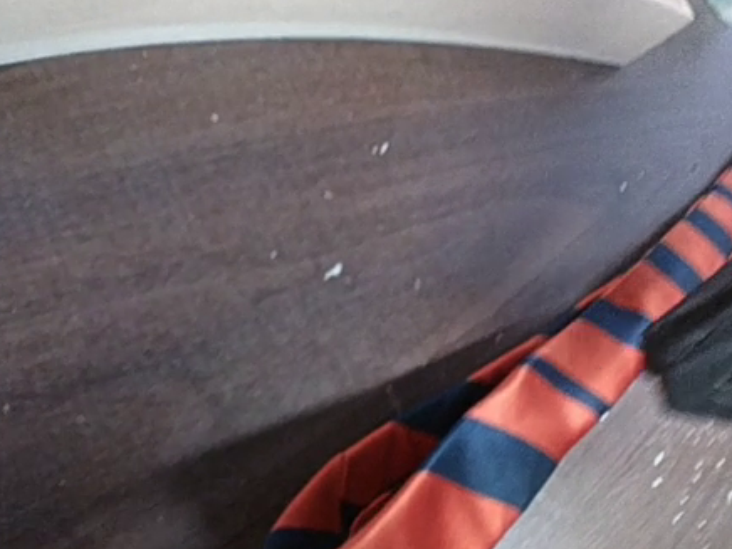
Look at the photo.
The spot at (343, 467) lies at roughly 13.4cm from the camera.
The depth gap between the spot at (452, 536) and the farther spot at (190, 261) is 2.2cm.
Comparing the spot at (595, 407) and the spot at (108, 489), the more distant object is the spot at (595, 407).
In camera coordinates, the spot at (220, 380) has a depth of 13.3cm.
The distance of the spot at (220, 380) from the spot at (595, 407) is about 12.1cm.
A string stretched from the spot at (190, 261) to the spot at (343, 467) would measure 6.5cm.
